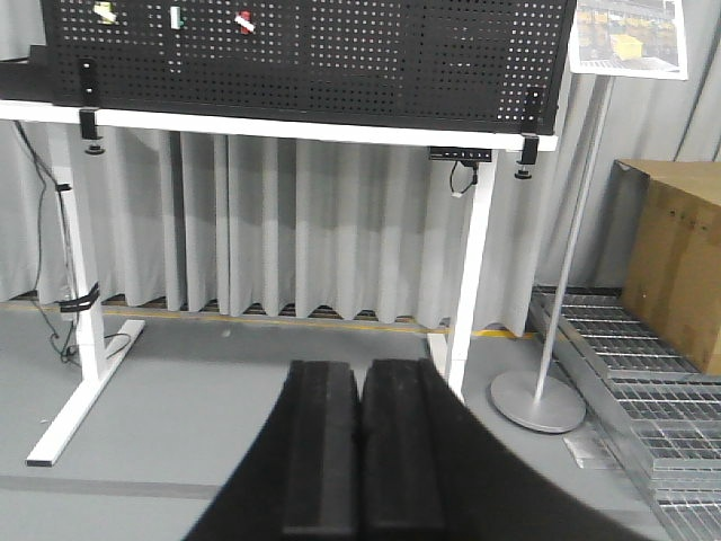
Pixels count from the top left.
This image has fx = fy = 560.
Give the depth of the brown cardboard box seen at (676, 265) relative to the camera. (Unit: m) 1.632 m
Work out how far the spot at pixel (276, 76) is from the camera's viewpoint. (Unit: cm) 107.5 cm
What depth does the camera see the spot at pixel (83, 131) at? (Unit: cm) 107.3 cm
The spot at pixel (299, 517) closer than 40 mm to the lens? No
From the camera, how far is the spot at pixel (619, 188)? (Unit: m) 2.019 m
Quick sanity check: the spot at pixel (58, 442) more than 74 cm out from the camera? Yes
